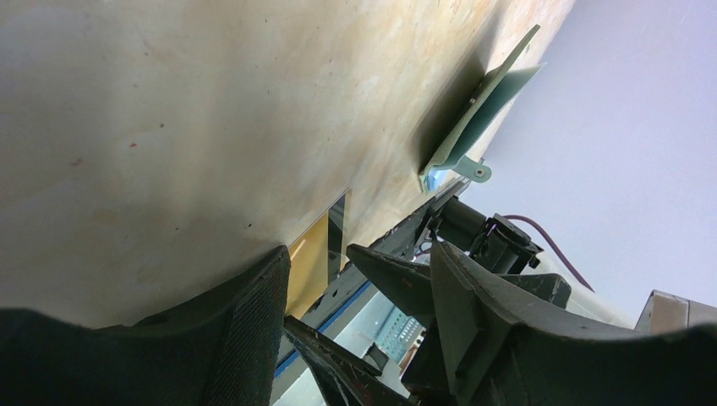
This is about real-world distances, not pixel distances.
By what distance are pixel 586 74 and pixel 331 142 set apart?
72.0cm

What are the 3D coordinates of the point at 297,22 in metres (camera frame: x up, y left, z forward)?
(0.041, 0.015, 0.083)

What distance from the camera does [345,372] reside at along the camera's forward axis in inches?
6.66

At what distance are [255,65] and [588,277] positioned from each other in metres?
0.85

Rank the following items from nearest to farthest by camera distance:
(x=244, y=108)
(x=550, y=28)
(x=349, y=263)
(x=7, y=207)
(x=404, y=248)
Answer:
(x=7, y=207)
(x=244, y=108)
(x=349, y=263)
(x=404, y=248)
(x=550, y=28)

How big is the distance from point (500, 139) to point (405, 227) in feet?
1.58

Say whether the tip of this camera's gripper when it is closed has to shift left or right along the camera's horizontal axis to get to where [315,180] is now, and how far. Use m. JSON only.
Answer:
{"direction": "left", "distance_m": 0.019}

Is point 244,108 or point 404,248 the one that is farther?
point 404,248

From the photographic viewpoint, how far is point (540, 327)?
65 millimetres

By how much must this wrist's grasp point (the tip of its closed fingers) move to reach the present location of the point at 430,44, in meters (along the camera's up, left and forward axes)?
(0.089, -0.029, 0.011)

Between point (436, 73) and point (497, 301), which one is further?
point (436, 73)

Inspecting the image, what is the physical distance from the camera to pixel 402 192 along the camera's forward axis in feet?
0.93

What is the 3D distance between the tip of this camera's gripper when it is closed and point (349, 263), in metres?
0.12

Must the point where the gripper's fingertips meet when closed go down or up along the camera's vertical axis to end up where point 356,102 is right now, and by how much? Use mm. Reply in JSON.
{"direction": "up", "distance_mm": 55}

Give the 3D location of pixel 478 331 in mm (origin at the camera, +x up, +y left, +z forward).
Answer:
(-32, -29, 91)

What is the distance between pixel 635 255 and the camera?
2.289ft

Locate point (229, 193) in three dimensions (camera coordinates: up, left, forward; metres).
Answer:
(0.003, 0.036, 0.098)

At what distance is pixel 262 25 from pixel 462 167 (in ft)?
1.08

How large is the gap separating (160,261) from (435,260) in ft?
0.31

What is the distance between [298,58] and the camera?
9.0cm

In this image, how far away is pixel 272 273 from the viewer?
113 millimetres

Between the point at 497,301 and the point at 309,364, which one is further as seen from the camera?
the point at 309,364

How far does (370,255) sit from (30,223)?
6.75 inches

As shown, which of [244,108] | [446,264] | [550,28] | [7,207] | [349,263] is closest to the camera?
[7,207]

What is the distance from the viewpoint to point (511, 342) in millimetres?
71

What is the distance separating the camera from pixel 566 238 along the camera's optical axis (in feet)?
2.46

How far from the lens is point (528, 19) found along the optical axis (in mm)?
336
